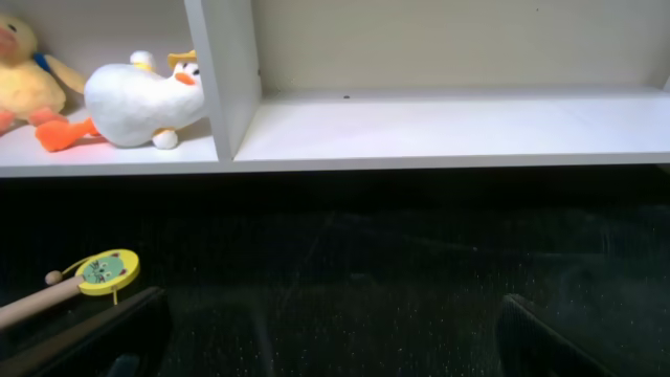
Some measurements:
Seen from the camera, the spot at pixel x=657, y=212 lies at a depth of 36.4 centimeters.
